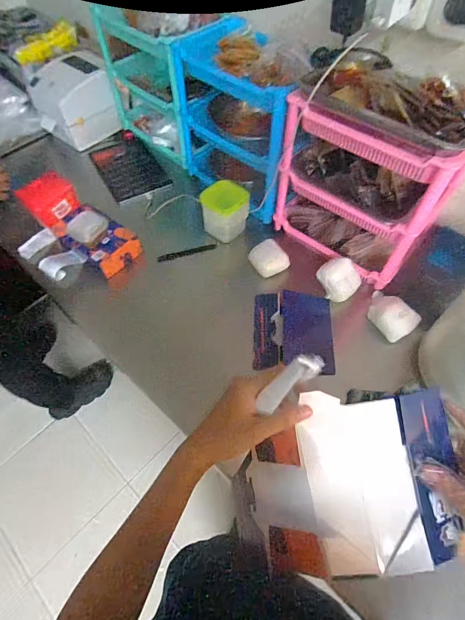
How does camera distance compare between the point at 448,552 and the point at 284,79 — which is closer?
the point at 448,552

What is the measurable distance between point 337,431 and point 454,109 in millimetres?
502

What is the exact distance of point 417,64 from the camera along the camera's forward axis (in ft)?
2.04

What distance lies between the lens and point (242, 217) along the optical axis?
83.2 cm

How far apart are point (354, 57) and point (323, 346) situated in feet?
1.77

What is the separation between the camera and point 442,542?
36.4 centimetres

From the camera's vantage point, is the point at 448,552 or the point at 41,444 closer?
the point at 448,552

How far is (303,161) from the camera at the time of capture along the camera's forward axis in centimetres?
74.8

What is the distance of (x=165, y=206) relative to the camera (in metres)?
0.81

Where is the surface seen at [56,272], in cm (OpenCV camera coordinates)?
(-40.5, -8.7, 80.8)

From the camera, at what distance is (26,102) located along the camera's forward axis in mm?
1123

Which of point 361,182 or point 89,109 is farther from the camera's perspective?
point 89,109

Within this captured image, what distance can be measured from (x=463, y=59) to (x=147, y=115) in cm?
82.2

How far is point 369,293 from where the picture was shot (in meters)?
0.77

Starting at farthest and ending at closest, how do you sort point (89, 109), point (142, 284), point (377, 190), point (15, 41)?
point (15, 41) > point (89, 109) > point (142, 284) > point (377, 190)

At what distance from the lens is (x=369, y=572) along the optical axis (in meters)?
0.35

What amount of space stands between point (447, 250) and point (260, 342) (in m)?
0.42

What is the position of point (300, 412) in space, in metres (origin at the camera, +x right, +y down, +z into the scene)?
(0.069, 0.104, 0.356)

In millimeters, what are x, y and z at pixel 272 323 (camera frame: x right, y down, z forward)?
(82, 28, 723)

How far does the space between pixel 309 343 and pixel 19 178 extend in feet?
2.88

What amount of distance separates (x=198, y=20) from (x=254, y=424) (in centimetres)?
83.5

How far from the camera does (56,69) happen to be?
97.8 centimetres

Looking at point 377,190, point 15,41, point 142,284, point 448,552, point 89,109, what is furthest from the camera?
point 15,41
